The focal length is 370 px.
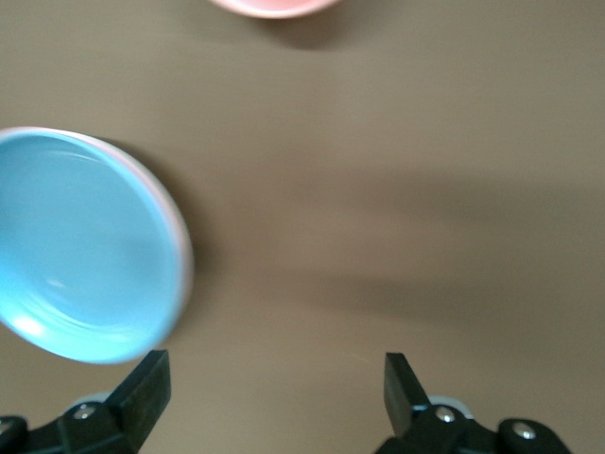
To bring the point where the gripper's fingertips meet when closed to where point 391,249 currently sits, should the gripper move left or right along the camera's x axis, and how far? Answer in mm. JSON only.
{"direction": "right", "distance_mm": 82}

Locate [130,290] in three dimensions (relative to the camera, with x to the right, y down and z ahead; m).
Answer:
(-0.151, 0.054, 0.316)

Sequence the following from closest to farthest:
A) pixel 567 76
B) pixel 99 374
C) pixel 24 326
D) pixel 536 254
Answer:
1. pixel 567 76
2. pixel 536 254
3. pixel 24 326
4. pixel 99 374

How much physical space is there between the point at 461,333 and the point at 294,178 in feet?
0.639

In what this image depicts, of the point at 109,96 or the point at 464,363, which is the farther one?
the point at 464,363

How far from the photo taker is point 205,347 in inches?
13.61

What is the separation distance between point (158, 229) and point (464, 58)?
0.261 m

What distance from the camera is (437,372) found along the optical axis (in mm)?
326

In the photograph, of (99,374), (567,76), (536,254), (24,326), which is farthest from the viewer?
(99,374)

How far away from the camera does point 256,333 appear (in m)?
0.335

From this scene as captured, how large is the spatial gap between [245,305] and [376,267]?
4.77 inches

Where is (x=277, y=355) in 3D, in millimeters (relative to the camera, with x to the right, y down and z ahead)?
(-26, 118, 340)

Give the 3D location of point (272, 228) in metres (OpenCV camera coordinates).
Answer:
(-0.027, 0.000, 0.305)

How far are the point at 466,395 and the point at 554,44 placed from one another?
11.42 inches

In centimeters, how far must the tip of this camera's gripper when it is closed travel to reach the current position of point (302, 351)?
18.0

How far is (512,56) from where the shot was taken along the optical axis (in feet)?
0.819

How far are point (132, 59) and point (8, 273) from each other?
21.3cm

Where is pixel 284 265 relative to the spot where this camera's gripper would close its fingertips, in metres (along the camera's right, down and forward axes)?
(-0.007, -0.028, 0.149)

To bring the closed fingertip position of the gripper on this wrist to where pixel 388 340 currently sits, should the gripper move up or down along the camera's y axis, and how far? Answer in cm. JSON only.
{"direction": "down", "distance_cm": 3.9}

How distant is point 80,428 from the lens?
0.322 feet

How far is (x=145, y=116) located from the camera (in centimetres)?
28.9

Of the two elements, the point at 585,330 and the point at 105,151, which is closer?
the point at 105,151

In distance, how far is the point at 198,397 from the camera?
0.364 metres

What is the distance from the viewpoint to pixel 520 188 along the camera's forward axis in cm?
27.3

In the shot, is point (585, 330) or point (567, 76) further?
point (585, 330)

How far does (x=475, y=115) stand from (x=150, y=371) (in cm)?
25.9

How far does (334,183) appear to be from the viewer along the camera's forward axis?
0.946 feet
